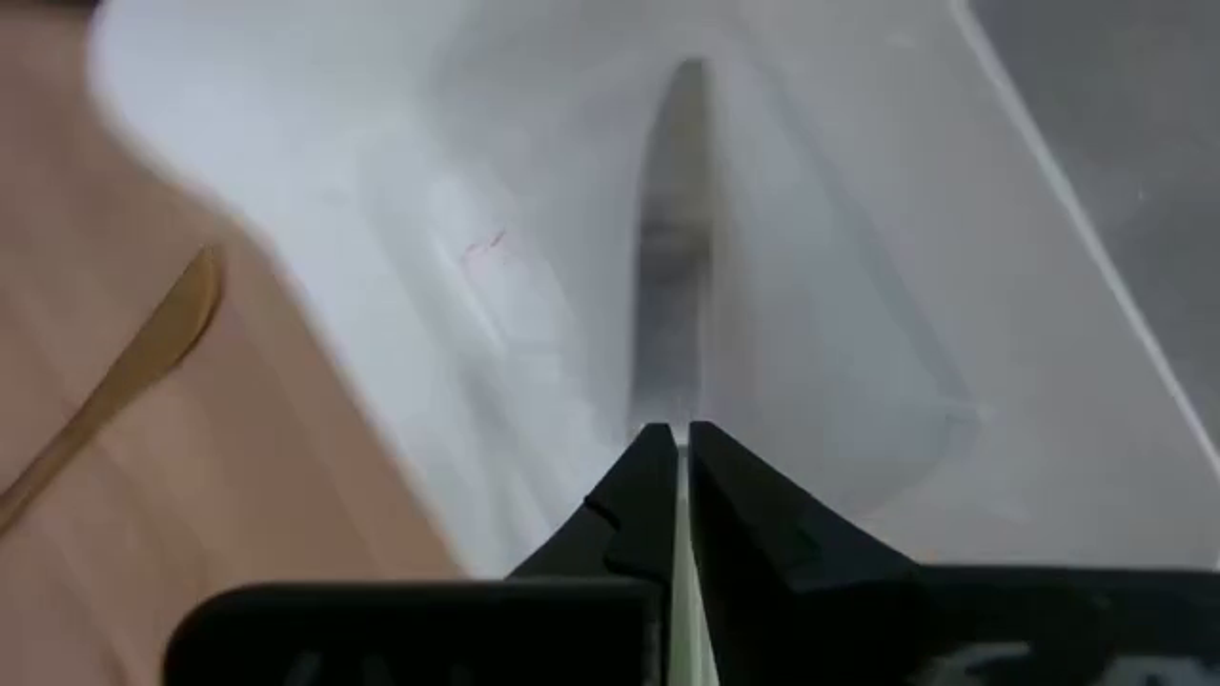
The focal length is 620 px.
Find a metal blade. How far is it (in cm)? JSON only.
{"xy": [675, 191], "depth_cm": 18.6}
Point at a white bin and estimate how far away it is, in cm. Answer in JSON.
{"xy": [408, 132], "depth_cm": 18.9}
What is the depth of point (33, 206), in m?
0.194
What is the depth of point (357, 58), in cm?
19.0
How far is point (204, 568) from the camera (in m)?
0.200
